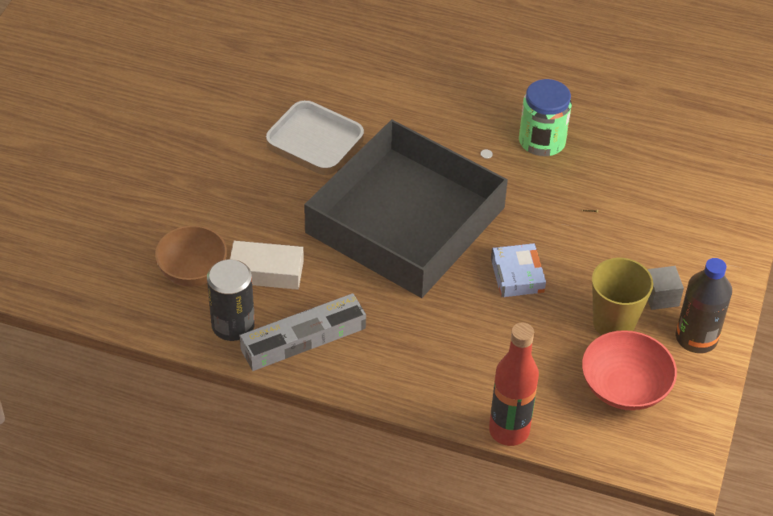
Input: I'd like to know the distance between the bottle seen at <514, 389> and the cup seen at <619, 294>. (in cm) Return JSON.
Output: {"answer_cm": 34}
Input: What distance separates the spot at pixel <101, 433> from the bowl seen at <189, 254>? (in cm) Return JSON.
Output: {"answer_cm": 92}
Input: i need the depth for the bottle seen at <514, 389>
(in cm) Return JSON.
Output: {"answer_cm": 226}
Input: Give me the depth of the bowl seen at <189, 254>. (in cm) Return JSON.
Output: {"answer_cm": 258}
